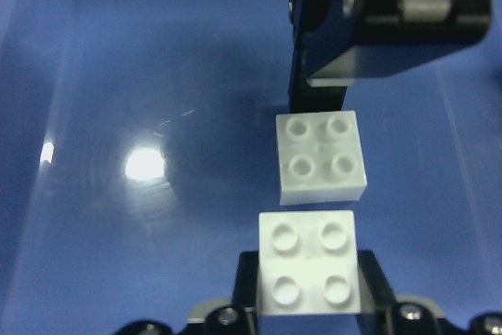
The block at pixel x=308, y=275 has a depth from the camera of 0.135 meters.
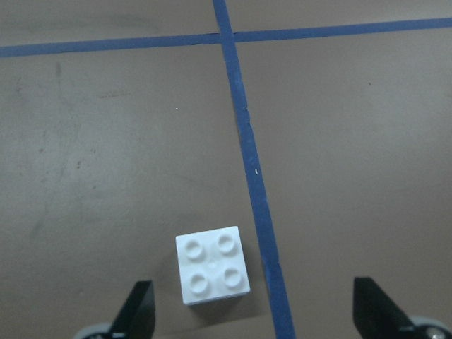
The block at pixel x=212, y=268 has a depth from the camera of 0.156 meters.
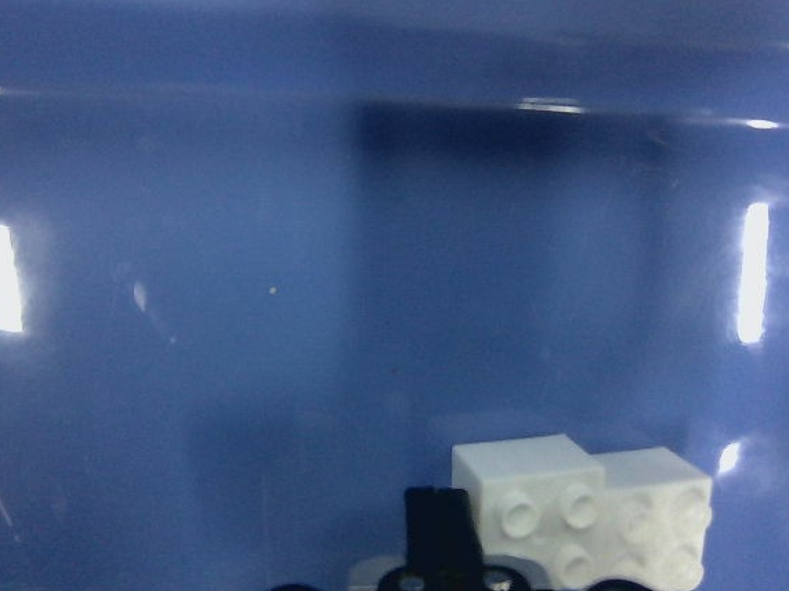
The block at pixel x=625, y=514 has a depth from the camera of 0.154 meters.
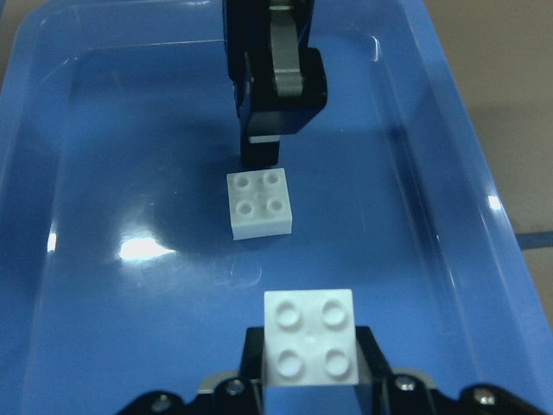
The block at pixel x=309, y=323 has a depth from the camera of 0.139 meters.
